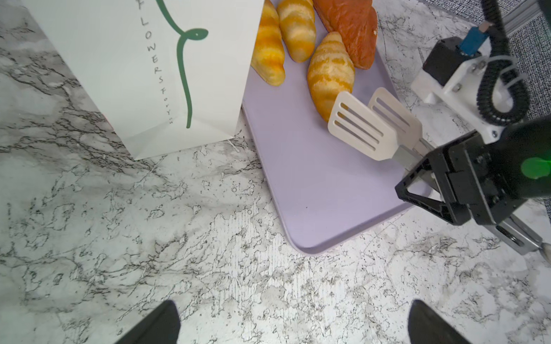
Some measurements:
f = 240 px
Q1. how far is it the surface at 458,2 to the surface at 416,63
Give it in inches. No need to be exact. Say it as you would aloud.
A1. eleven inches

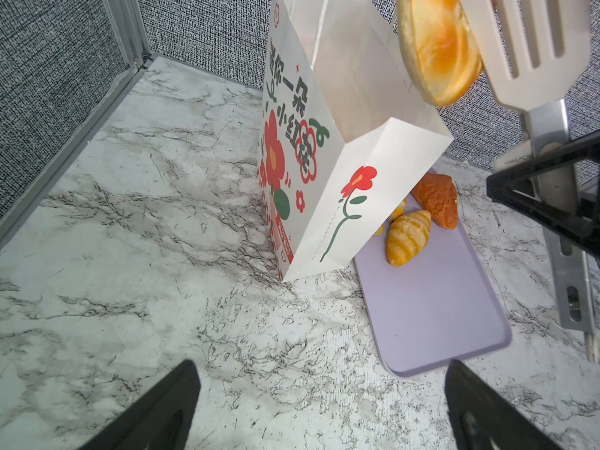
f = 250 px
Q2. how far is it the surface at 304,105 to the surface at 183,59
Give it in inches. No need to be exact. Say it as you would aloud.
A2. twenty-one inches

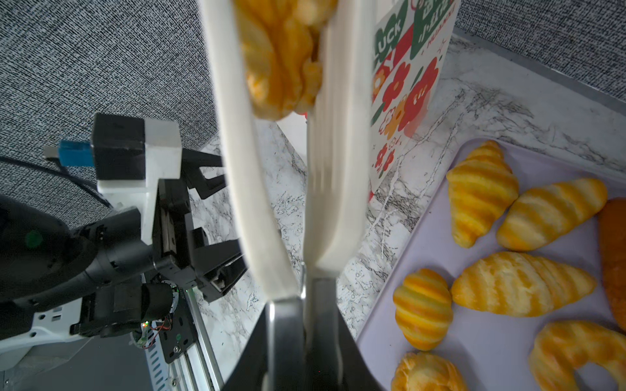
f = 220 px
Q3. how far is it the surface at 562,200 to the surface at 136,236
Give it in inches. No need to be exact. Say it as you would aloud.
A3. eighteen inches

